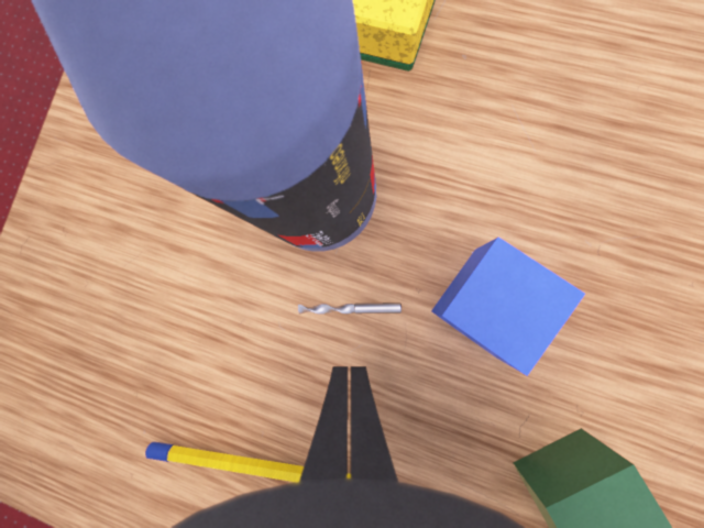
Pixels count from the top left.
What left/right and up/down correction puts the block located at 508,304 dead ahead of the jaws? 69 mm right; 18 mm up
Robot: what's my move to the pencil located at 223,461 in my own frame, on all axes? 70 mm left; 81 mm down; 45 mm forward
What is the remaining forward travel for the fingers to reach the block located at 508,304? 25 mm
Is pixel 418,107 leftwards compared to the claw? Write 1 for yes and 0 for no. 0
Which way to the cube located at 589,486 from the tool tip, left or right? right
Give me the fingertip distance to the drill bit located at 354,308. 67 mm
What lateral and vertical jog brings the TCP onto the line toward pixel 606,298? 139 mm right; 9 mm up
